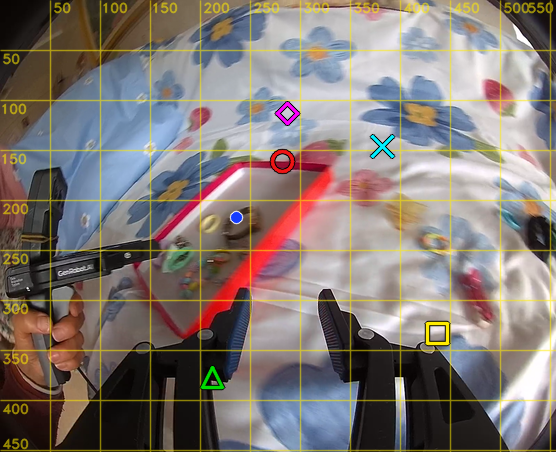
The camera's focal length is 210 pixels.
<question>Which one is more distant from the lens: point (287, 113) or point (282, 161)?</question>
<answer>Point (287, 113)</answer>
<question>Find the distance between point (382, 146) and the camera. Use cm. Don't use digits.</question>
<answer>Thirty-two centimetres</answer>
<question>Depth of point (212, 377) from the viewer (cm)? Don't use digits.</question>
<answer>Six centimetres</answer>
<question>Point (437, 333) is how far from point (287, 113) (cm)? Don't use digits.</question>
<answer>Fifty-five centimetres</answer>
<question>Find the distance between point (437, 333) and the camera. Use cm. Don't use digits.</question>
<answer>Thirteen centimetres</answer>
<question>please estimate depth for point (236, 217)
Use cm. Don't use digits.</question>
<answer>Thirty-two centimetres</answer>
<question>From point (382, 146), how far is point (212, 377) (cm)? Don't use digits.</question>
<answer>Thirty-nine centimetres</answer>
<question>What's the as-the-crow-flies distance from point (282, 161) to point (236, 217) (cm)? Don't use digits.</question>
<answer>Twelve centimetres</answer>
